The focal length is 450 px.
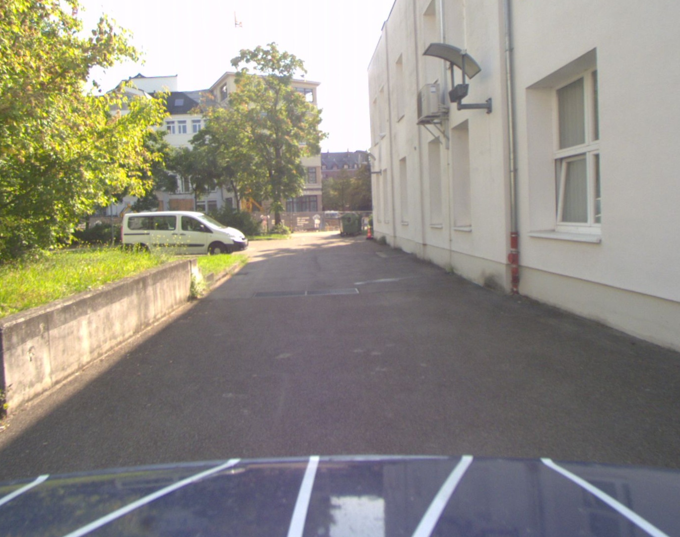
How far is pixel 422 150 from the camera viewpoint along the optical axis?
41.7ft

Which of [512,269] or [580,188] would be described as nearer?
[580,188]

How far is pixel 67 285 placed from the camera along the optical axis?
6.22m

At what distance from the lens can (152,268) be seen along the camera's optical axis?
794cm

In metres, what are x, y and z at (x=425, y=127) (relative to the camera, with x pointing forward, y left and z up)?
(10.19, -1.94, 3.25)

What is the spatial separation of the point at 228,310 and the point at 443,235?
569cm

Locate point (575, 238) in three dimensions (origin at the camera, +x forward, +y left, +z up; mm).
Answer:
(6878, -3462, 464)

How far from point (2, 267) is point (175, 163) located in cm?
2458

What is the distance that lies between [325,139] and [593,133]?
30483mm

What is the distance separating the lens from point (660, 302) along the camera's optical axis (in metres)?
4.63

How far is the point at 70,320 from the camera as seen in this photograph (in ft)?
14.4

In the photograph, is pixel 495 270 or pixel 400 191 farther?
pixel 400 191

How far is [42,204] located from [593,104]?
8809 mm

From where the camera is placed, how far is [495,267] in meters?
8.25

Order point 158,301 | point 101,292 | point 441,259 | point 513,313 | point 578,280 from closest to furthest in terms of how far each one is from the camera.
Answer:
point 101,292 < point 578,280 < point 158,301 < point 513,313 < point 441,259

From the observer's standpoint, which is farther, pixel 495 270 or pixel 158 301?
pixel 495 270

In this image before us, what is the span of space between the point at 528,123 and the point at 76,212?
28.1 ft

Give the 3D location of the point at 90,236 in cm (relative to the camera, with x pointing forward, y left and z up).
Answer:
(2982, 1703, 221)

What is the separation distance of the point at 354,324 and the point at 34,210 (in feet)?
18.9

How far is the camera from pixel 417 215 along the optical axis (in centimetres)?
1356

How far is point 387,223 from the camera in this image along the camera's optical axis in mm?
20070

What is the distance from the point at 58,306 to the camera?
4803mm

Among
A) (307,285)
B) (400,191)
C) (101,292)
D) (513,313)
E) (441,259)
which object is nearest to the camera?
(101,292)
